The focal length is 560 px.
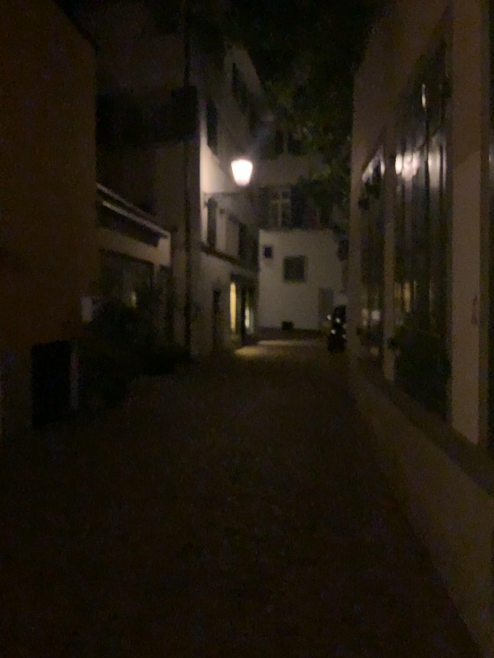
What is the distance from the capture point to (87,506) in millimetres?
4102

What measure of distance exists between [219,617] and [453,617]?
1.12 metres

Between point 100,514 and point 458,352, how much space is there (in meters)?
2.69

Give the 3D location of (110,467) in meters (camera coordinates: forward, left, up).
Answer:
(4.97, 1.21, -1.30)

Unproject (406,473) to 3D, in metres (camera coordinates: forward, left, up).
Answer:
(4.03, -1.16, -1.09)

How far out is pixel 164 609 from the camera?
279cm

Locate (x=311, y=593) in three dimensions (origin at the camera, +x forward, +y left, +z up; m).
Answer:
(2.90, -0.34, -1.42)

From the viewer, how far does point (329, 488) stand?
4508 millimetres

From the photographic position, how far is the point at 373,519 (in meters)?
3.84

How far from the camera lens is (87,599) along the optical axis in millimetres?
2895

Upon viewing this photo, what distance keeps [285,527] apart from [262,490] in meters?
0.72

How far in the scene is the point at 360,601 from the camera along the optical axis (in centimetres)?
282

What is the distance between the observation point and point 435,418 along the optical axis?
10.4 feet

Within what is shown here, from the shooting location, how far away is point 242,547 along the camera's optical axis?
3.46 m

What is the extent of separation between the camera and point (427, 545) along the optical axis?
3305mm
